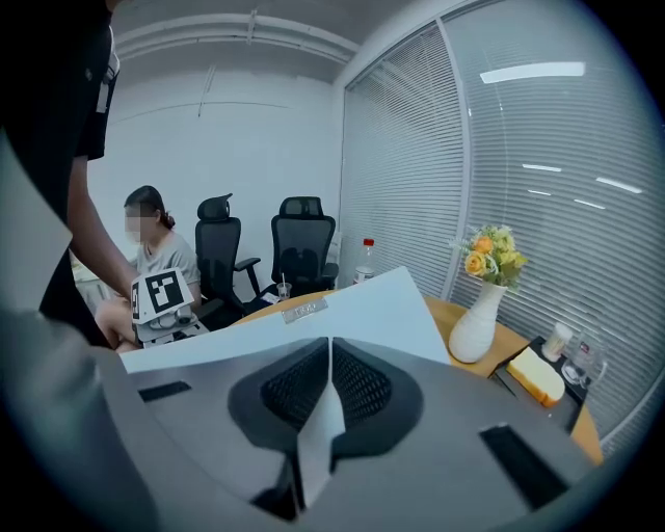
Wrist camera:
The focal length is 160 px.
Q1. How far back from the lens is the spot at 355,243 (meters)?
A1. ~1.33 meters

Q2. What depth would a depth sensor at the camera report for the spot at 449,210 (meters)?
A2. ~0.62 meters

Q3. how far away is the spot at 474,190 from the camera in this shot
Answer in meters.
A3. ~0.50 meters

Q4. At what distance from the camera does the spot at 423,132 appear (meters)?
A4. ~0.64 meters

Q5. Less than 3.1 meters between the lens and the spot at 349,192? Answer yes or no.
A5. Yes

Q6. need distance the spot at 355,243 to the spot at 349,192
Answer in meters.
A6. ~0.46 meters

Q7. In the actual world, the spot at 231,186 is how far from the spot at 423,132 (meters)?
A7. ~1.53 meters

